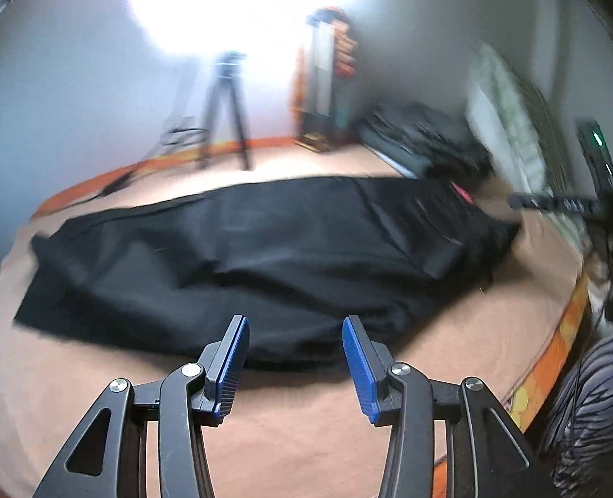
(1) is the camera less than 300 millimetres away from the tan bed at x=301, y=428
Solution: Yes.
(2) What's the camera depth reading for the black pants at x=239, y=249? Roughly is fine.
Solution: ~243 millimetres.
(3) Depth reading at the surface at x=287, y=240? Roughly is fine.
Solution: ~262 millimetres.
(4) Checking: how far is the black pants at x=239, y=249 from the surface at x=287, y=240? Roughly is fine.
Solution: ~50 millimetres.
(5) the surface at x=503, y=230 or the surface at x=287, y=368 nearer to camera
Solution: The surface at x=287, y=368.
